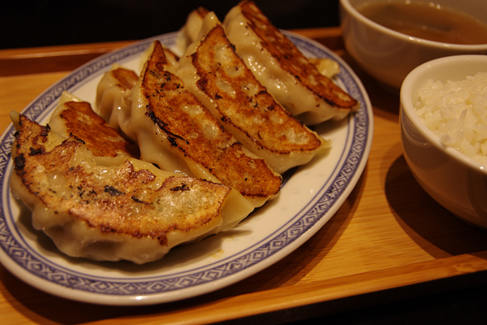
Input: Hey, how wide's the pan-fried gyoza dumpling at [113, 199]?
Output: Around 4.5 centimeters
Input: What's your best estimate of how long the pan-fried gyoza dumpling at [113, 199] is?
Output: Around 9.5 centimeters
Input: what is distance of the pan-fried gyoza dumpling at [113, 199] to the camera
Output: Around 20.2 centimeters
